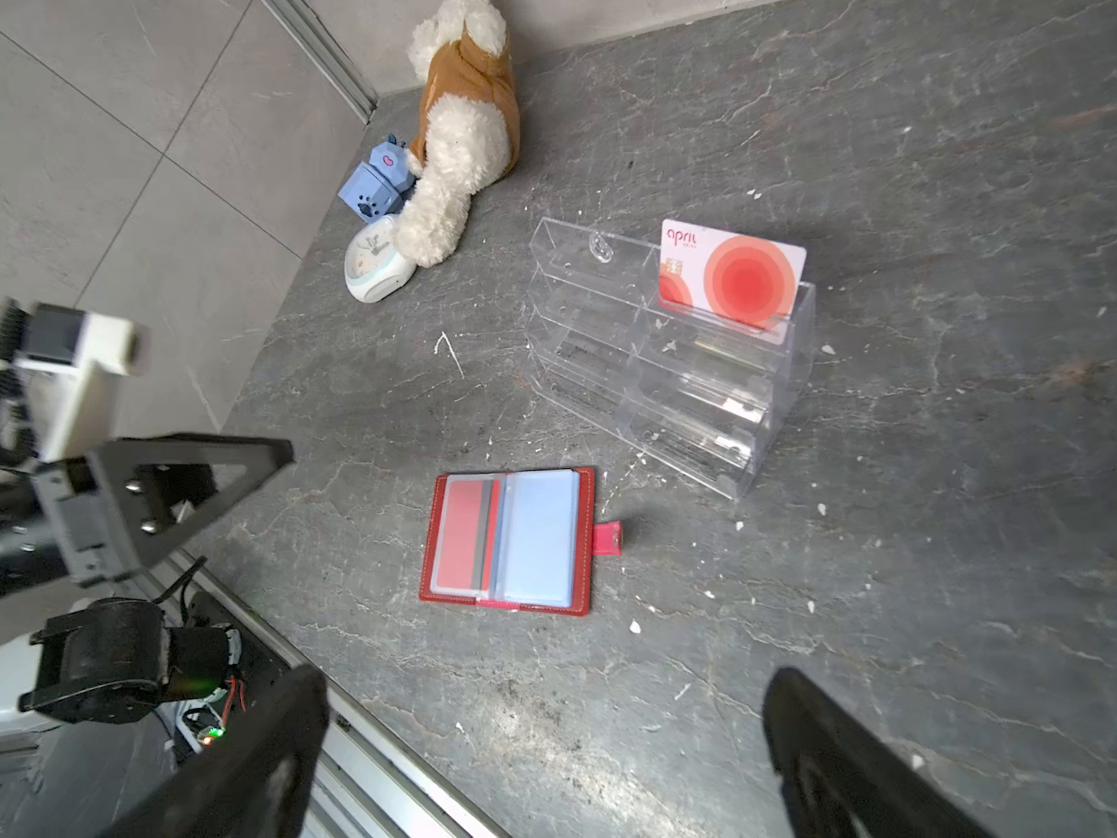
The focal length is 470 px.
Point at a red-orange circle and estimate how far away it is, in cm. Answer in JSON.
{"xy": [747, 274], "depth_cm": 26.6}
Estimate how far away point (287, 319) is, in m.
0.681
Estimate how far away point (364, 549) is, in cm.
46.7
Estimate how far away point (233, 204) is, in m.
0.703
